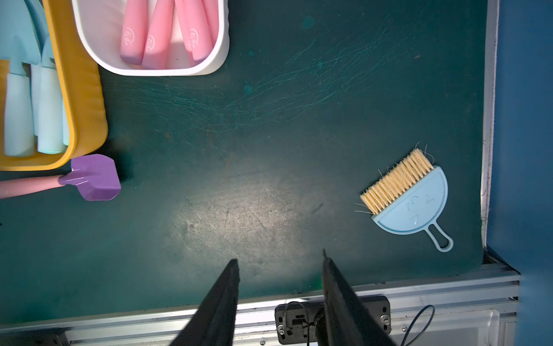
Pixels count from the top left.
> Relative to my gripper, is the purple shovel on the left or the right?
left
> Where along the depth axis is the purple shovel, counting from the camera? Measure in centimeters. Digits only.
29.8
